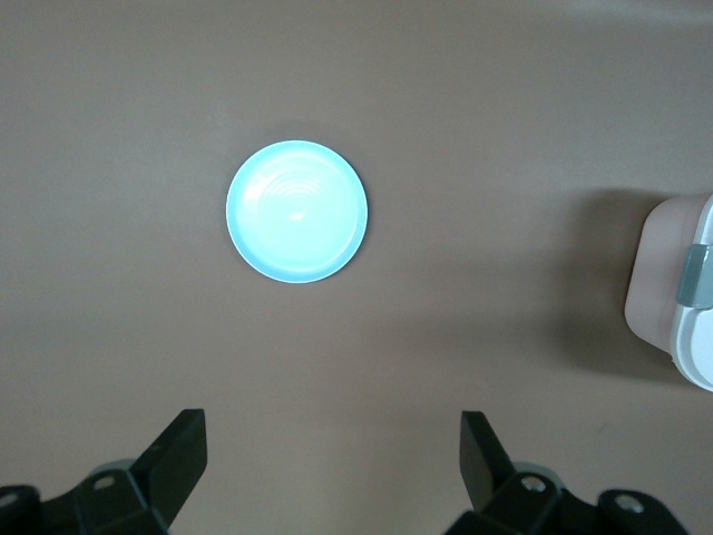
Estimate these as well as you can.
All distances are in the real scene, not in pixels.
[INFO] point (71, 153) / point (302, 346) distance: 406 mm
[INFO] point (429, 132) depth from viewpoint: 567 mm
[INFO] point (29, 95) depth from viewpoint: 568 mm
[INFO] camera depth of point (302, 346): 605 mm
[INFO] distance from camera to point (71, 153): 577 mm
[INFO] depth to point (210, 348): 608 mm
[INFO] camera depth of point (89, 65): 562 mm
